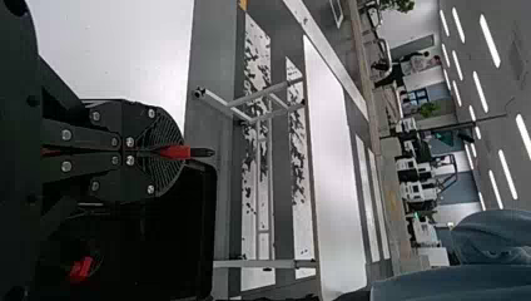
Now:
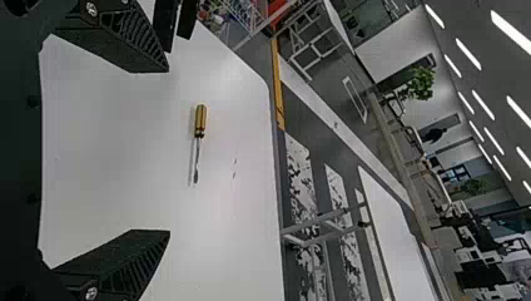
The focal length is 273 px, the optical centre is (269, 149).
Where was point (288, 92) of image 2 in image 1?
out of view
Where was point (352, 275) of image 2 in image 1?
[296, 158]
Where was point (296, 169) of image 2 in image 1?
[253, 54]
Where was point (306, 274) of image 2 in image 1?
[251, 148]
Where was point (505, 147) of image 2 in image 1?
[465, 72]
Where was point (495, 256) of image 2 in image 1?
[427, 167]
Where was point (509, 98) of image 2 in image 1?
[482, 17]
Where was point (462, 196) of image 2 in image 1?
[416, 117]
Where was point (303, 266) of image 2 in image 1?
[249, 141]
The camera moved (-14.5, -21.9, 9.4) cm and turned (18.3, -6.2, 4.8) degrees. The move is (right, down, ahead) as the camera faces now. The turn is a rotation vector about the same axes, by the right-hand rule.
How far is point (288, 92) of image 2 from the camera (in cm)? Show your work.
In image 1: out of view, so can't triangulate
Estimated depth ≈ 311.0 cm
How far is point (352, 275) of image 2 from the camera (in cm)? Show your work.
In image 1: (296, 158)
Lens distortion: small
Corrected for the turn = (296, 158) rotated by (-18.3, 6.2, -4.8) degrees = (334, 246)
Shift in y = 246 − 275 = -29 px
Pixels from centre = 246 − 149 = 97 px
Depth = (focal length × move down − pixels from centre × move ahead) ÷ shift = (273 × (-21.9) − 97 × 9.4) ÷ (-29) = (-5978.7 − 911.8) ÷ (-29) = -6890.5 ÷ (-29) = 237.6 cm
